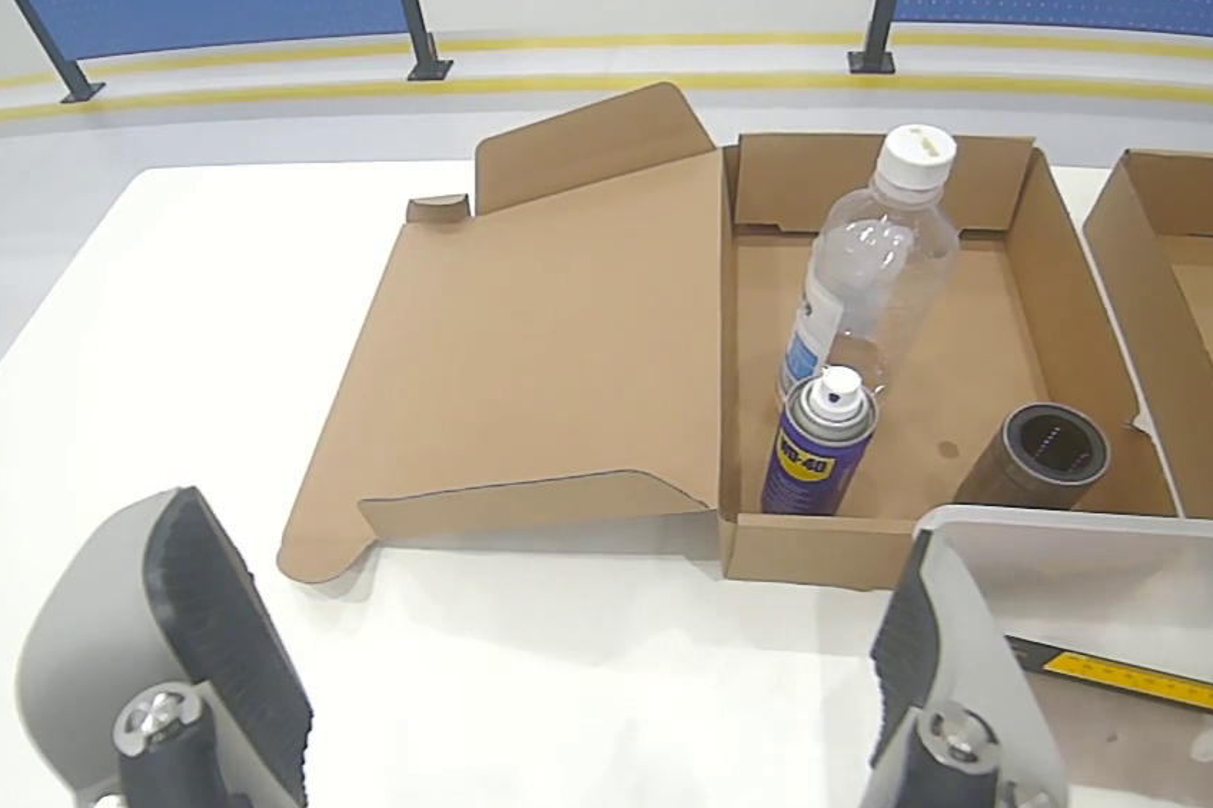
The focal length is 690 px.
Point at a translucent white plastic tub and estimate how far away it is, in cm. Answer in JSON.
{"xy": [1165, 531], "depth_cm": 27.7}
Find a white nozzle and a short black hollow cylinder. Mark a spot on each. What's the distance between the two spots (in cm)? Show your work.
White nozzle: at (840, 392), depth ≈ 31.0 cm
Short black hollow cylinder: at (1037, 456), depth ≈ 35.1 cm
Gap in the image plane ≈ 12.5 cm
Depth gap = 35.1 − 31.0 = 4.1 cm
Total distance = √(gap in the image plane² + depth gap²) = √(12.5² + 4.1²) = 13.2 cm
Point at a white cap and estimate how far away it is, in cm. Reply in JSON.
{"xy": [917, 162], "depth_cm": 27.9}
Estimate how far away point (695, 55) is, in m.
2.174
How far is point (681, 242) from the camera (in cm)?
45.2
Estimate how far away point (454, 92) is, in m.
2.227
